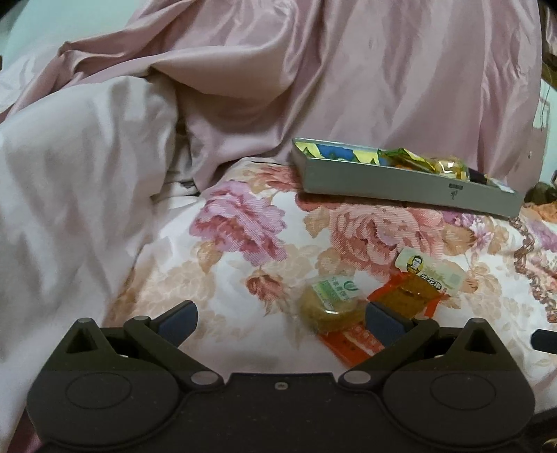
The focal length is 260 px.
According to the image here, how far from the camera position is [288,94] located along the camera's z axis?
1.314 ft

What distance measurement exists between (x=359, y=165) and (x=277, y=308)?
15.4 cm

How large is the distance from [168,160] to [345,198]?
0.724 ft

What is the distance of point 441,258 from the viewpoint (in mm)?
273

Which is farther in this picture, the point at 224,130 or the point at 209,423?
the point at 224,130

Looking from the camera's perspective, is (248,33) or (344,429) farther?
(248,33)

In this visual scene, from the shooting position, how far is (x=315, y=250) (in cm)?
27.2

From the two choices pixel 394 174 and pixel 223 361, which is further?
pixel 394 174

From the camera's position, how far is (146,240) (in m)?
0.233

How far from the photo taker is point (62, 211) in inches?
4.81

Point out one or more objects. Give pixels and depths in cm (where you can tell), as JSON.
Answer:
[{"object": "orange packet", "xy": [406, 296], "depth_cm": 21.9}, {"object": "pink satin sheet", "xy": [348, 77], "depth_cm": 47.1}, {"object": "clear green-labelled wrapper", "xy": [329, 301]}, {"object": "grey tray", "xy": [400, 179], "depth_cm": 24.5}]

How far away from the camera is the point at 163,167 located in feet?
0.893

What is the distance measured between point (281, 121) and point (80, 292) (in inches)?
16.11

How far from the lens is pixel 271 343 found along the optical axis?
18.0cm

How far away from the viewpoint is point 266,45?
11.23 inches

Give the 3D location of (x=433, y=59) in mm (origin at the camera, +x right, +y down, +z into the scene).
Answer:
(335, -399, 396)

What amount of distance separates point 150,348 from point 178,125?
1.078ft

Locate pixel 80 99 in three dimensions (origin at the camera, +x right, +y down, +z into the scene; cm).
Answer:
(-16.1, -11.3, 13.9)
